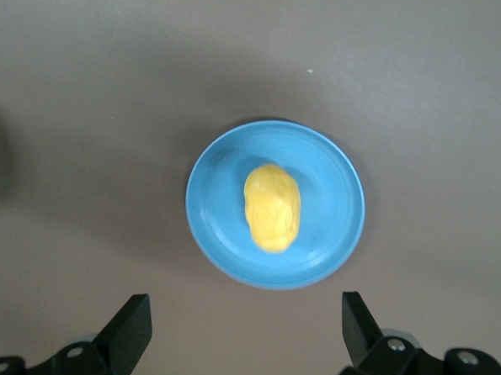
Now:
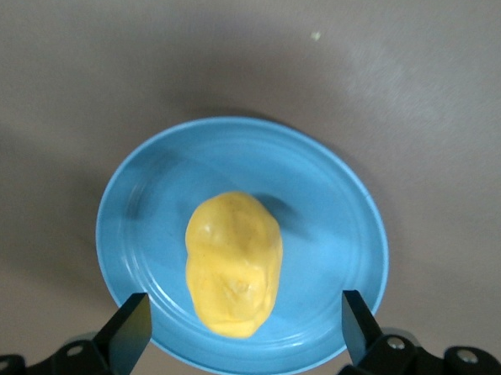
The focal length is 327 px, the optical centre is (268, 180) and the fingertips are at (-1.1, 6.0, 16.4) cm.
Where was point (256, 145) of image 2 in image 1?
[281, 137]
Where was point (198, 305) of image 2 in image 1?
[254, 230]
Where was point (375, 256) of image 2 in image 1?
[357, 200]
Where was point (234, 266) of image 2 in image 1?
[274, 203]
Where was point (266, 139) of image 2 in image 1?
[287, 133]
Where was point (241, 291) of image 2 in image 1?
[279, 218]
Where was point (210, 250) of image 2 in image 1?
[260, 196]
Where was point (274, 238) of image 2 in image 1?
[295, 189]
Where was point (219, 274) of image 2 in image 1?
[265, 209]
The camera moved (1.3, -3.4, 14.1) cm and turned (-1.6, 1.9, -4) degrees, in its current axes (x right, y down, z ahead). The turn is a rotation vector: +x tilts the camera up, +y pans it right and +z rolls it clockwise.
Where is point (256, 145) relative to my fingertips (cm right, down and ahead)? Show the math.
Same point in image 1: (281, 137)
Lens distortion: small
Corrected for the turn = (281, 137) rotated by (1.6, -1.9, 4) degrees = (273, 128)
Shift in x = 273 - 256 = 17 px
Pixels from centre = 273 - 268 = 5 px
Depth = (focal length × move right - pixels from centre × move ahead) / shift = (327 × 1.3 - 5 × 14.1) / 17 = (425.1 - 70.5) / 17 = 354.6 / 17 = 20.9 cm
Right of the camera = (x - centre x) × depth / focal length = (256 - 268) × 20.9 / 327 = -0.8 cm
Down from the camera = (y - centre y) × depth / focal length = (145 - 180) × 20.9 / 327 = -2.2 cm
From the fingertips = (right, down, depth) - fingertips = (-0.8, -2.2, 20.9) - (-1.1, 6.0, 16.4) = (0.3, -8.2, 4.5) cm
Would the fingertips close on that exact spot? no
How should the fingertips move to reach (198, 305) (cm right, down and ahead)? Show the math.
Same point in image 1: (254, 230)
Lens distortion: small
Corrected for the turn = (254, 230) rotated by (1.6, -1.9, 4) degrees = (240, 219)
Shift in y = 219 - 305 = -86 px
Pixels from centre = 219 - 180 = 39 px
Depth = (focal length × move down - pixels from centre × move ahead) / shift = (327 × (-3.4) - 39 × 14.1) / (-86) = (-1111.8 - 549.9) / (-86) = -1661.7 / (-86) = 19.3 cm
Right of the camera = (x - centre x) × depth / focal length = (198 - 268) × 19.3 / 327 = -4.1 cm
Down from the camera = (y - centre y) × depth / focal length = (305 - 180) × 19.3 / 327 = 7.4 cm
From the fingertips = (right, down, depth) - fingertips = (-4.1, 7.4, 19.3) - (-1.1, 6.0, 16.4) = (-3.0, 1.4, 2.9) cm
Would the fingertips close on that exact spot? no
